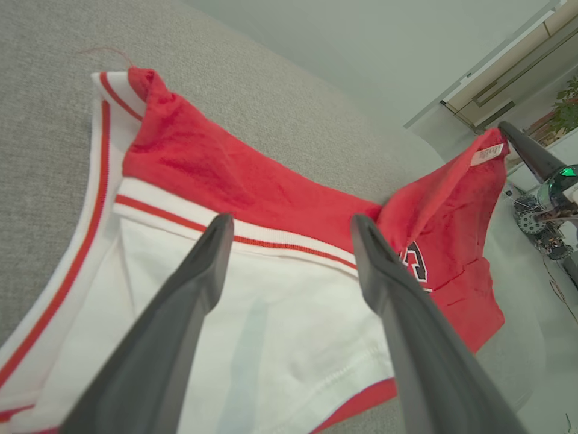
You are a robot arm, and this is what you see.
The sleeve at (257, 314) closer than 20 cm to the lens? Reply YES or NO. YES
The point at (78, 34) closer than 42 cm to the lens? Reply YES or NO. YES
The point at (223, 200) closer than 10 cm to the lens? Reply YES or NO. NO
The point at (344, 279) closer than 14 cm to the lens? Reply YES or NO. NO
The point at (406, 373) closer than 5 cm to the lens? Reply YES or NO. NO
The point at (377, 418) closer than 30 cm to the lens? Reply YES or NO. YES
